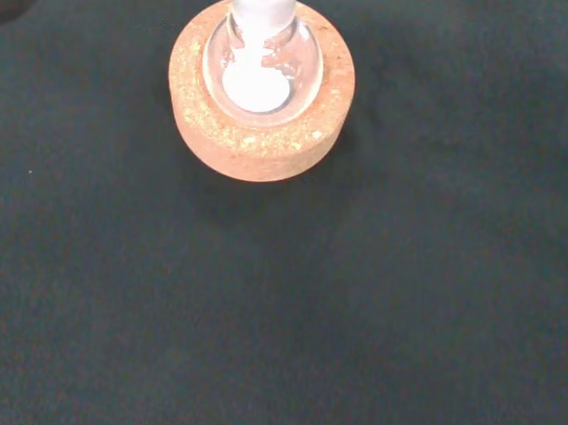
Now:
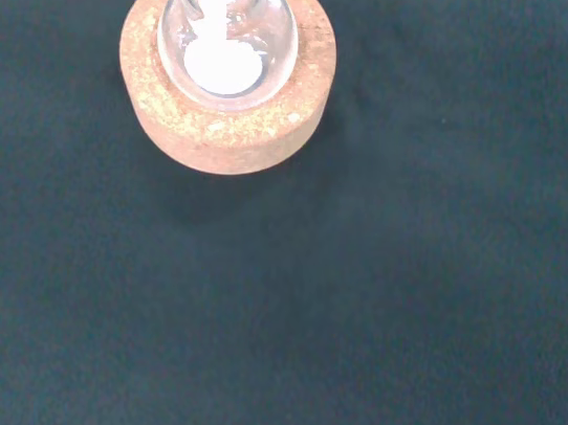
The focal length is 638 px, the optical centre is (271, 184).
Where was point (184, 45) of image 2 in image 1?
[224, 69]
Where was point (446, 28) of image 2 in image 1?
[451, 61]
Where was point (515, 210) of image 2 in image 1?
[506, 223]
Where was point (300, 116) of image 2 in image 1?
[322, 134]
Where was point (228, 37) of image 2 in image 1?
[263, 65]
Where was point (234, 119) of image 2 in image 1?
[265, 134]
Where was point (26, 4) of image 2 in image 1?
[84, 27]
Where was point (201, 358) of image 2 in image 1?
[229, 340]
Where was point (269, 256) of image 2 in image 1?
[290, 255]
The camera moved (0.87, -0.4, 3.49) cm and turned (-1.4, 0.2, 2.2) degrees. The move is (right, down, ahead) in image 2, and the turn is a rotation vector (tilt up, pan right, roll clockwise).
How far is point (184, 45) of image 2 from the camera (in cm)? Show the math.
Same point in image 1: (224, 69)
Lens distortion: small
Without the rotation = (224, 69) rotated by (1.4, -0.2, -2.2) degrees = (217, 55)
Disparity in x = 217 - 184 = 33 px
Pixels from centre = 217 - 271 = -54 px
Depth = (focal length * move right - pixels from centre * move ahead) / disparity = (638 * 0.87 - (-54) * 3.49) / 33 = (555.06 - (-188.46)) / 33 = 743.52 / 33 = 22.5 cm
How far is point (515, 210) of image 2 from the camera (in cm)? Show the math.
Same point in image 1: (506, 223)
Lens distortion: small
Without the rotation = (506, 223) rotated by (1.4, -0.2, -2.2) degrees = (504, 198)
Disparity in y = 198 - 210 = -12 px
Pixels from centre = 198 - 184 = 14 px
Depth = (focal length * move down - pixels from centre * move ahead) / disparity = (638 * (-0.4) - 14 * 3.49) / (-12) = (-255.2 - 48.86) / (-12) = -304.06 / (-12) = 25.3 cm
